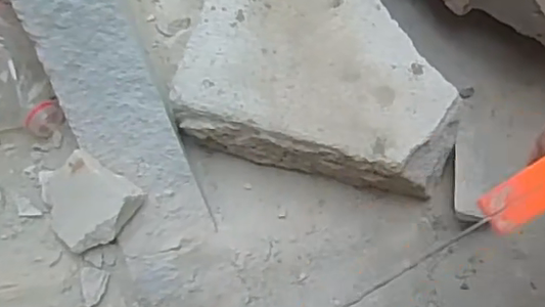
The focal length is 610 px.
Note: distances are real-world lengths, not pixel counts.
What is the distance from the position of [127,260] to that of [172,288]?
0.042m

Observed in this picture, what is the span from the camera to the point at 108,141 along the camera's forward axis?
0.500 m

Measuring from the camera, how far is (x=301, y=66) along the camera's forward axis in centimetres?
48.2

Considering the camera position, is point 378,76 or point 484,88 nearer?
point 378,76

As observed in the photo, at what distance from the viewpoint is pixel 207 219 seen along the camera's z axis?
50.5cm

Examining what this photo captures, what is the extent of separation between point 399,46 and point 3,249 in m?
0.363

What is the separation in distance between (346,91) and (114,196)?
196mm

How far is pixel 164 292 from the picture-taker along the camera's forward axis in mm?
499

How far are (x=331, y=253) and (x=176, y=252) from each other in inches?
5.03

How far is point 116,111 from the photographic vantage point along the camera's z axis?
0.497 m

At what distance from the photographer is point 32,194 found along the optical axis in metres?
0.529

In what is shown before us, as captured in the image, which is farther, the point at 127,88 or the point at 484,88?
the point at 484,88

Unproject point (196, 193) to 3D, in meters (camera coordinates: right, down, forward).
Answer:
(-0.061, 0.033, 0.506)

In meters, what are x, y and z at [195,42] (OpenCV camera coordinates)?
(-0.060, -0.088, 0.490)

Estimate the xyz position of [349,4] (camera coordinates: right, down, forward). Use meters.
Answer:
(0.064, -0.123, 0.498)

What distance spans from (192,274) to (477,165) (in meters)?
0.257

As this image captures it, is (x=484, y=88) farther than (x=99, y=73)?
Yes

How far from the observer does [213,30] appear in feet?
1.622

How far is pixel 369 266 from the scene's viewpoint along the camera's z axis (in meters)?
0.506

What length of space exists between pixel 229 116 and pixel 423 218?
0.188 metres

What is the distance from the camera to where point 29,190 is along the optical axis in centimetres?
53.1
